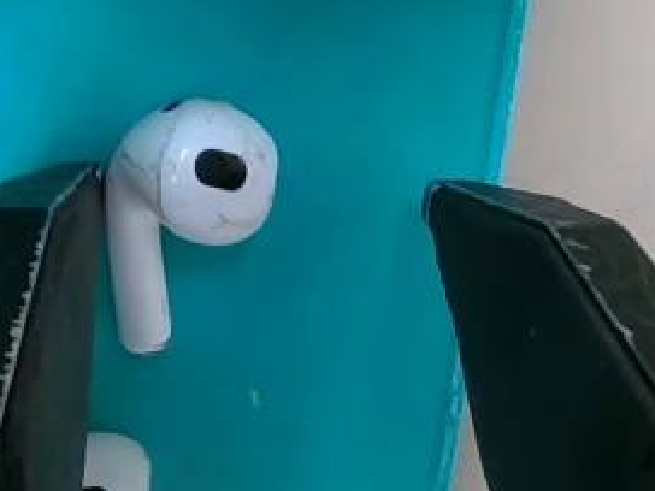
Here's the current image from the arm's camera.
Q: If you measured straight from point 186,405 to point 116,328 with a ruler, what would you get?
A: 1.3 cm.
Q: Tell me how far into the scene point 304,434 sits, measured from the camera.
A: 11.8 cm.
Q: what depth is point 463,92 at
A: 11.0 cm.
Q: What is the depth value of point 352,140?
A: 10.8 cm.
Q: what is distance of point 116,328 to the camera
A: 11.0 cm.
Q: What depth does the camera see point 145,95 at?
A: 10.2 cm.
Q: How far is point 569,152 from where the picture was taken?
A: 11.9 cm.
